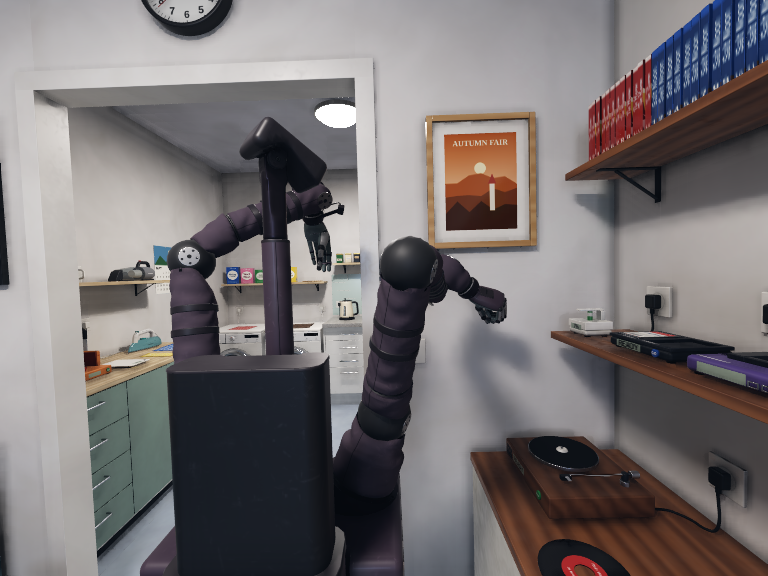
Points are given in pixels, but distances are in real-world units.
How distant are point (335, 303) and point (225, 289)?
135.5cm

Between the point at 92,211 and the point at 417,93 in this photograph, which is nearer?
the point at 417,93

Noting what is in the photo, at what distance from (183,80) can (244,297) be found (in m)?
3.343

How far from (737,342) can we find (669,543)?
473 millimetres

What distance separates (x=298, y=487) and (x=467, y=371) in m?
0.815

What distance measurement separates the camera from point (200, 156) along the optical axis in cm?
356.9

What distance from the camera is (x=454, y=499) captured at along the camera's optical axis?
1205 millimetres

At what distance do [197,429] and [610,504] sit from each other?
95.0 cm

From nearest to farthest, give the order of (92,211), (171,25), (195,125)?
(171,25) → (92,211) → (195,125)

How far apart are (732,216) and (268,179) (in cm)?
99.5

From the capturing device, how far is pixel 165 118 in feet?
8.881

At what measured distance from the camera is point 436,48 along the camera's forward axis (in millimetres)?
1140

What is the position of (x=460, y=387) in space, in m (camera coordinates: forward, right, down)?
(1.188, 0.266, 0.346)

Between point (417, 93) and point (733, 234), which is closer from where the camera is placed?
point (733, 234)

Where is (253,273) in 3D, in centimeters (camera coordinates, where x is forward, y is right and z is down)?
(407.5, -155.9, -17.3)

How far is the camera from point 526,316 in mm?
1173

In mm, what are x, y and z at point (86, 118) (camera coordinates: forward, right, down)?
(2301, -2007, -1143)

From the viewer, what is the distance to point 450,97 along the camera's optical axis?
1.146m

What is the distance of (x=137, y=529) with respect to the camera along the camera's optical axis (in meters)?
1.951

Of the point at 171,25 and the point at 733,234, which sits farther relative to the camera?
the point at 171,25

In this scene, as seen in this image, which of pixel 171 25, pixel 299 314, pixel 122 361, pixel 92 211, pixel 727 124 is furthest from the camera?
pixel 299 314

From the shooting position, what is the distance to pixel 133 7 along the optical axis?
1.152 metres

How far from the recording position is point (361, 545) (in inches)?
23.68
